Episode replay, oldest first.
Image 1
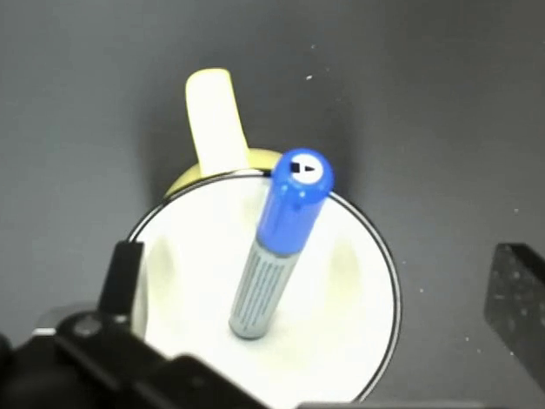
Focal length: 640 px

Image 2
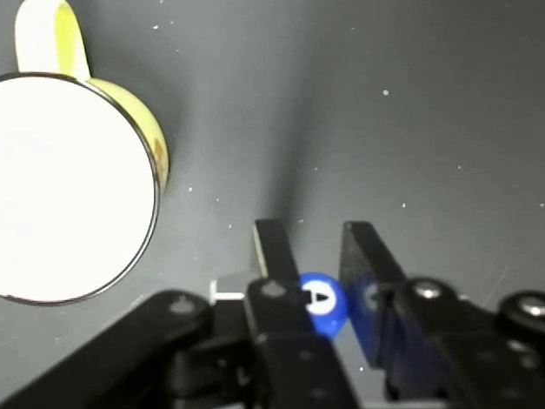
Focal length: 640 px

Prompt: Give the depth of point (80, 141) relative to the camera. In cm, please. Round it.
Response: The distance between the lens and point (80, 141) is 24 cm.

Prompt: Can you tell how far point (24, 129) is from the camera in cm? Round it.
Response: The estimated depth of point (24, 129) from the camera is 24 cm.

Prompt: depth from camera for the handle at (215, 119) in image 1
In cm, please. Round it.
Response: Seen from the camera, the handle at (215, 119) in image 1 lies at a depth of 21 cm.

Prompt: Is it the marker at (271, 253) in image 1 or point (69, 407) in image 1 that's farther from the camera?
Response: Between the marker at (271, 253) in image 1 and point (69, 407) in image 1, the greater distance from the camera belongs to the marker at (271, 253) in image 1.

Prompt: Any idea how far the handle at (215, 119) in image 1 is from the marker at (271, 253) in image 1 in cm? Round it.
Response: The marker at (271, 253) in image 1 lies at a distance from the handle at (215, 119) in image 1 of about 5 cm.

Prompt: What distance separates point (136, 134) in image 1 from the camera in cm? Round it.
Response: Point (136, 134) in image 1 has a depth from the camera of 28 cm.

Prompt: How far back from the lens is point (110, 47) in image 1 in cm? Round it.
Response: Point (110, 47) in image 1 lies at roughly 27 cm from the camera.

